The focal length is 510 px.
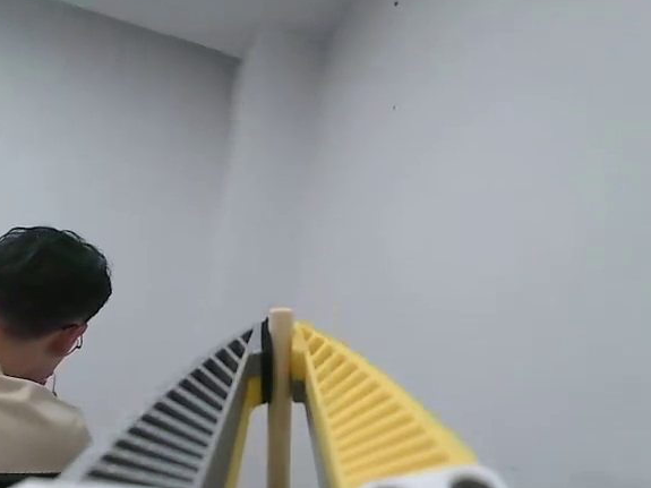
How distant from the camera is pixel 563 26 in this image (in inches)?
33.94

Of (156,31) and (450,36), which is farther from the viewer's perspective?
(156,31)

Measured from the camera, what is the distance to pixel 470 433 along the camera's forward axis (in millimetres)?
880

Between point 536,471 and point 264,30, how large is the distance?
155.8 cm

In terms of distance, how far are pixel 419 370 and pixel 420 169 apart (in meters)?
0.432

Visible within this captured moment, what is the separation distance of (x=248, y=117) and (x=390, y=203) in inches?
27.66

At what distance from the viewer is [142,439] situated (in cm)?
8.6

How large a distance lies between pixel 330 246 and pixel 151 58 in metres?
0.943

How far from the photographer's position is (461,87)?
3.517ft

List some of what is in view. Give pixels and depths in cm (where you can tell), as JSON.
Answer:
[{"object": "single wooden chopstick", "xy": [281, 429]}, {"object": "pale wall", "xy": [496, 179], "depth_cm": 93.1}]

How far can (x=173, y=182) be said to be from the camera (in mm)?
1687

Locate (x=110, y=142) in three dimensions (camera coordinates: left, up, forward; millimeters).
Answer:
(699, 331, 1648)

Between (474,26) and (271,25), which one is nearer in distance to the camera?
(474,26)

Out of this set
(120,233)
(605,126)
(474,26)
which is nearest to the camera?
(605,126)

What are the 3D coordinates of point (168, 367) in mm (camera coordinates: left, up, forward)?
(479, -375, 1552)

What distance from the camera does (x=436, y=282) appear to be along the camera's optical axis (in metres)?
1.025

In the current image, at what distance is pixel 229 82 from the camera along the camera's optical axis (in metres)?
1.826

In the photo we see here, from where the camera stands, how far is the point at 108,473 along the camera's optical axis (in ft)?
0.253
